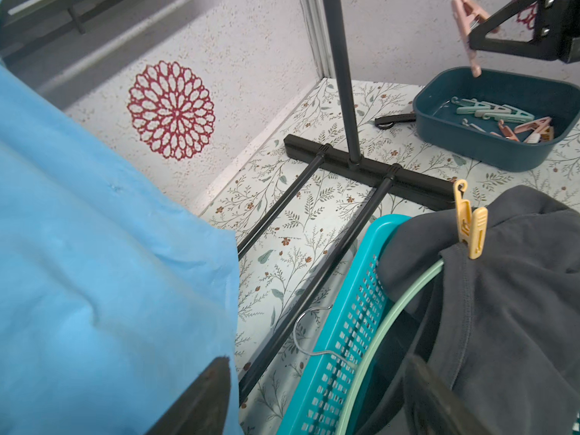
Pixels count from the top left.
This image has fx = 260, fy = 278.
> Is the gripper pointing at the yellow clothespin at (471, 221) tightly enough, meaning within 5cm? Write 1 for yes and 0 for no.
0
> Along the tool's pointing axis, how far past the tip is the pink clothespin at (469, 13)? Roughly is fine.
27cm
> State the lateral offset of the pink clothespin at (469, 13) with respect to the gripper tips. Roughly is fine.
16cm to the right
> Along the approach direction, how far is the yellow clothespin at (471, 221) past the fingertips? Roughly is fine.
14cm
